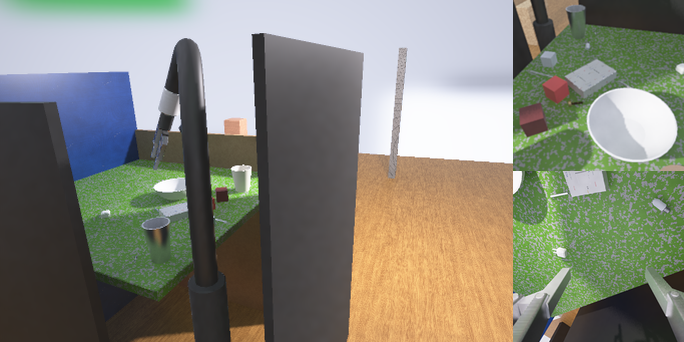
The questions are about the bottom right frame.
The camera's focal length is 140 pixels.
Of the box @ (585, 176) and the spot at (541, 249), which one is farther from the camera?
the spot at (541, 249)
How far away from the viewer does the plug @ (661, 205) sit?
27.7 cm
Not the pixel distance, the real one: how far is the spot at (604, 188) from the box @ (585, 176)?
4.5 cm
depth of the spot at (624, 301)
71.3 cm
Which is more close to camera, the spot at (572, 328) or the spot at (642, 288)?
the spot at (642, 288)
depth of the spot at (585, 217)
37.2 cm
